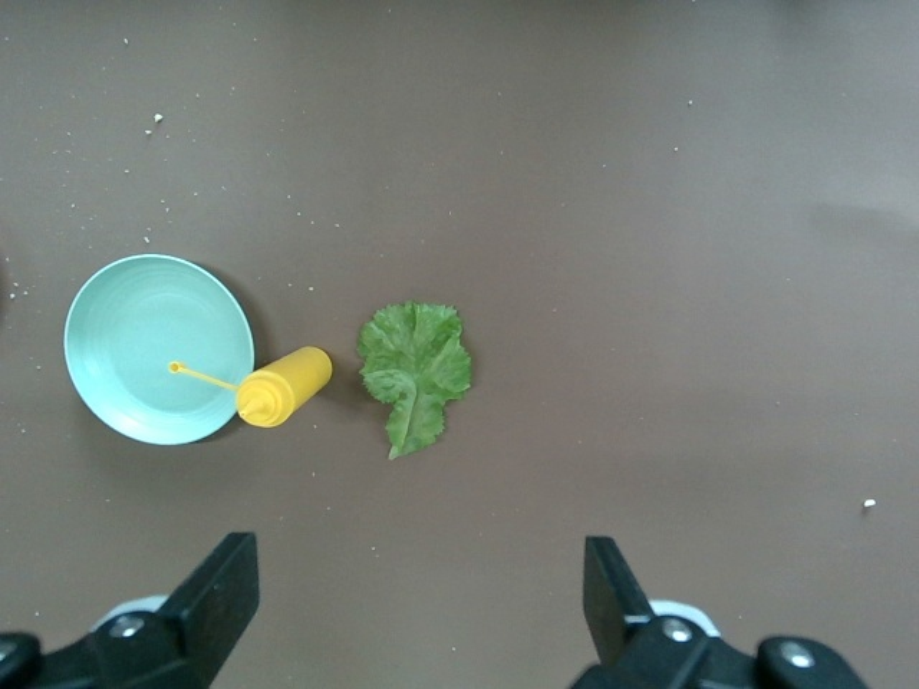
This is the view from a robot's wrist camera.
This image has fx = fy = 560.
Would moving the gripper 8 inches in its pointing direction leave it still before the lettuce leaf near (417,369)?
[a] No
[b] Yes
b
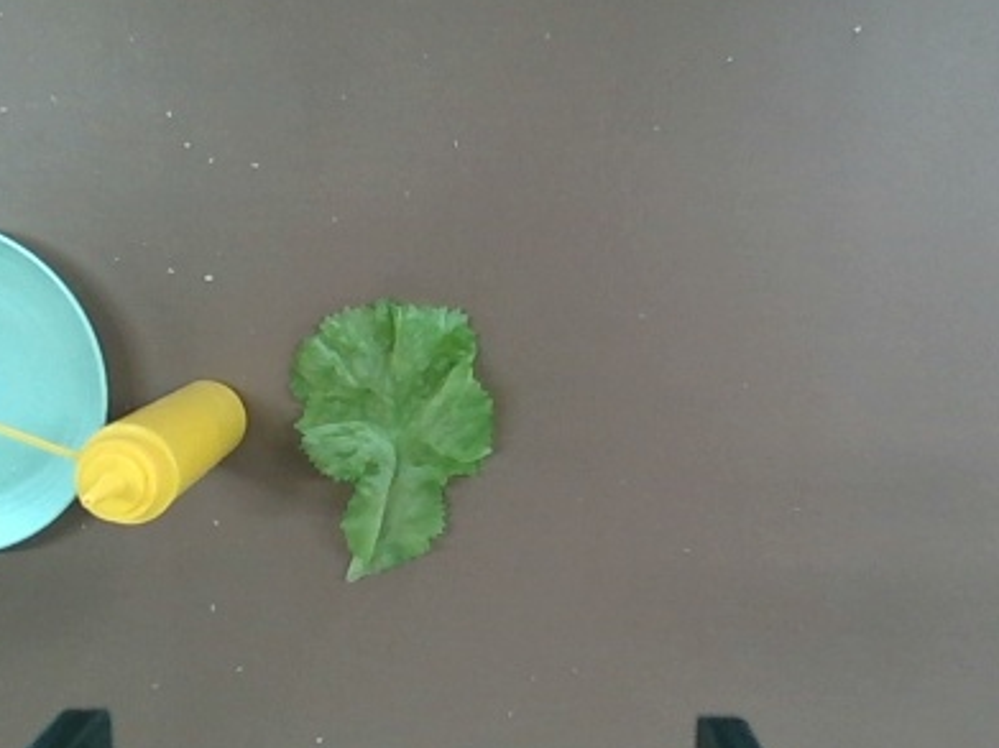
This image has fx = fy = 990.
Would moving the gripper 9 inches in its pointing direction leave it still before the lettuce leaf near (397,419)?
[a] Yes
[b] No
a
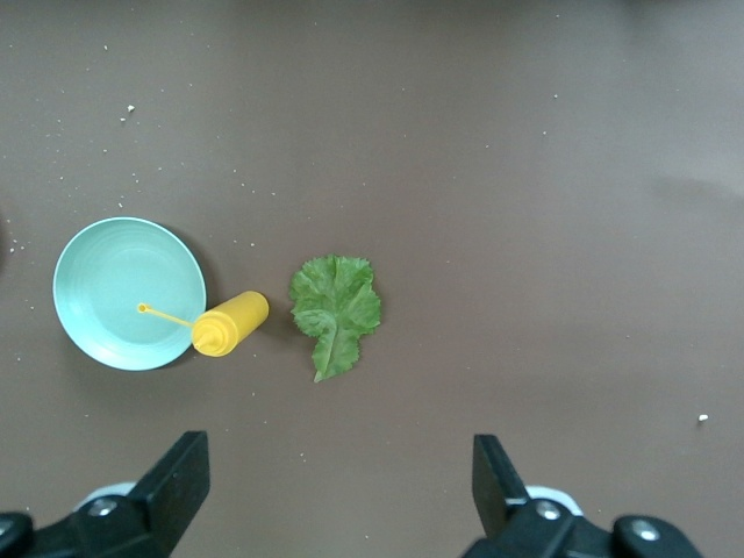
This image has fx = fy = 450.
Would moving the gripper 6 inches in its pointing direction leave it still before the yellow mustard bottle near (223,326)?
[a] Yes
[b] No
a
